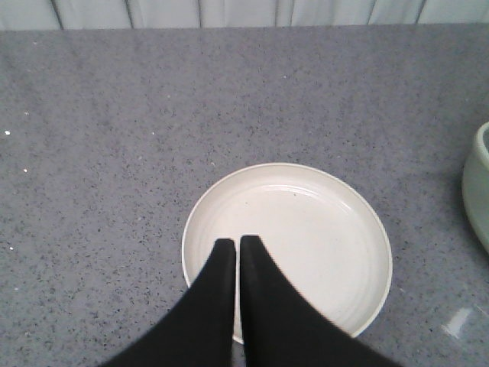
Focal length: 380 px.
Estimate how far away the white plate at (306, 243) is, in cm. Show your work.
Physical size ≈ 19.5 cm
Edges: (193, 208), (391, 270)
Size in the image = √((391 - 193)² + (270 - 208)²) = 207 px
Depth = focal length · physical size / size in the image = 380 · 19.5 / 207 = 35.8 cm
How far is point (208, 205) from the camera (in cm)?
40.0
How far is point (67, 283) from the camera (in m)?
0.375
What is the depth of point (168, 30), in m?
0.663
